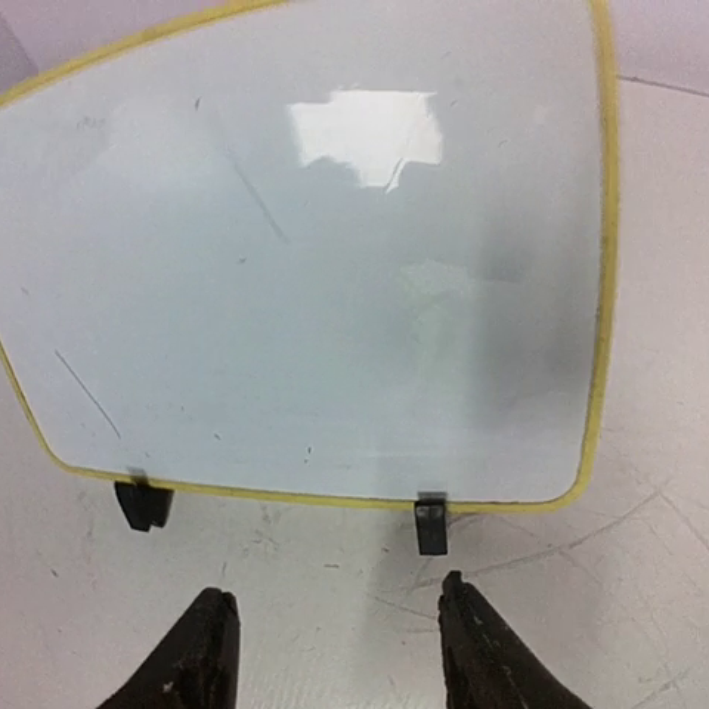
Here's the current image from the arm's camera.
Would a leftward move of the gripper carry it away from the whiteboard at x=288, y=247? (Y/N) N.
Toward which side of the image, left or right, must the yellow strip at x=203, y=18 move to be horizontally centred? Right.
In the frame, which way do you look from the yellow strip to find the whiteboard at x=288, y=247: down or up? Down.
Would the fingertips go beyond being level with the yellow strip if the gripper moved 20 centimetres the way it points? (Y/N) Y.
